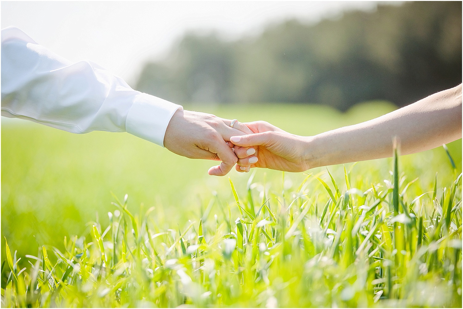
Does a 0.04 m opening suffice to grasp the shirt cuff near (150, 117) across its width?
no
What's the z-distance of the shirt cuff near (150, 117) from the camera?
0.605 m
